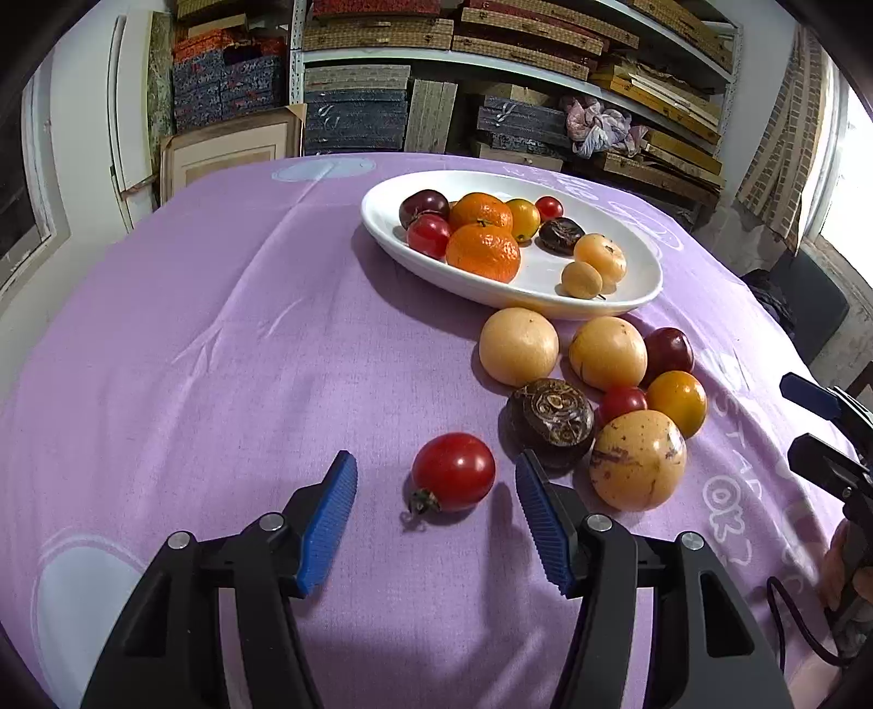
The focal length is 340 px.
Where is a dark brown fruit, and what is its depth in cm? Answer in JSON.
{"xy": [551, 423], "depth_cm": 13.5}
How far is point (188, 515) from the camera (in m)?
0.11
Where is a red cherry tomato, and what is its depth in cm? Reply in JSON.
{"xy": [453, 472], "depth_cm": 10.9}
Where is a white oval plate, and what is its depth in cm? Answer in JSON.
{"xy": [644, 257], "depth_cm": 25.0}
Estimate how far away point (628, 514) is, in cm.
12.9
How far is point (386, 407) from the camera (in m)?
0.16
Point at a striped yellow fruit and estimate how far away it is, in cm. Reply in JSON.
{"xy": [637, 460], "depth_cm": 11.2}
